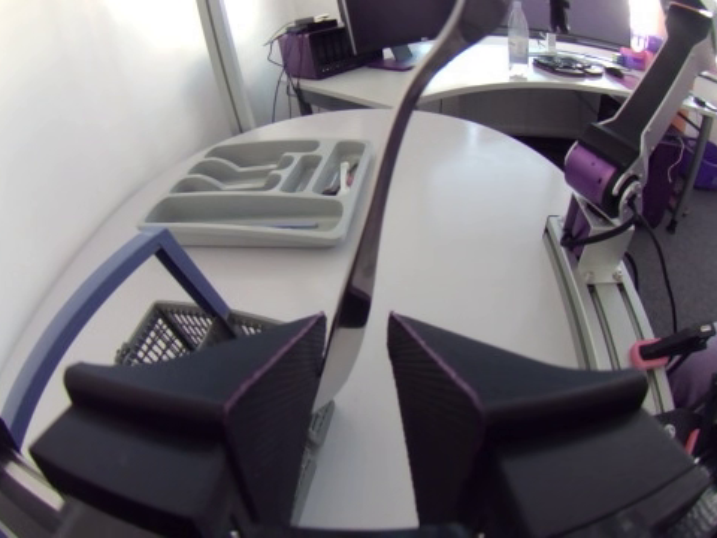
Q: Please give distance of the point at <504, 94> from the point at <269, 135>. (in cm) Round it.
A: approximately 164 cm
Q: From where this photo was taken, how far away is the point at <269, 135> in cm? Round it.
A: approximately 80 cm
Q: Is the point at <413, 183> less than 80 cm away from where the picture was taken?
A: yes
